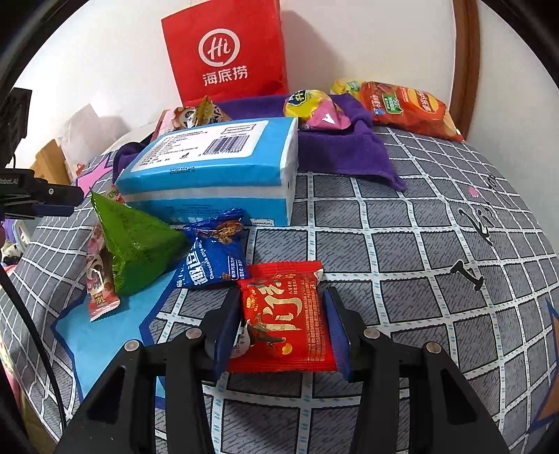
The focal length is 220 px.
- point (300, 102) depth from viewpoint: 10.2in
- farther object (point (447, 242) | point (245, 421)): Point (447, 242)
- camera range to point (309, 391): 3.3in
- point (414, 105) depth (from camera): 10.3in
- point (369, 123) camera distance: 8.6in
